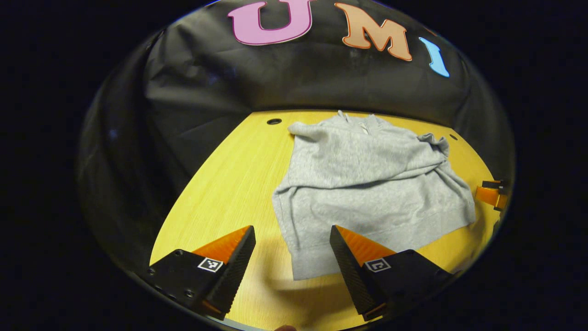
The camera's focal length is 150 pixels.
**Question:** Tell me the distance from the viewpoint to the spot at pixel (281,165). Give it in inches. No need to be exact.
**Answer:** The depth is 13 in.

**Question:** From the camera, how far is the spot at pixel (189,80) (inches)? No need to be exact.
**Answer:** The spot at pixel (189,80) sits about 15 in away.

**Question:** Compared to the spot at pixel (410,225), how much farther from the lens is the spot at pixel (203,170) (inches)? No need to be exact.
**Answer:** by 6 in

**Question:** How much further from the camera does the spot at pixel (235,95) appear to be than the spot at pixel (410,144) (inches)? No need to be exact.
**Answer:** Roughly 10 in farther from the camera.

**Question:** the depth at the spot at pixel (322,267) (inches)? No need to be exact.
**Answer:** 6 in from the camera.

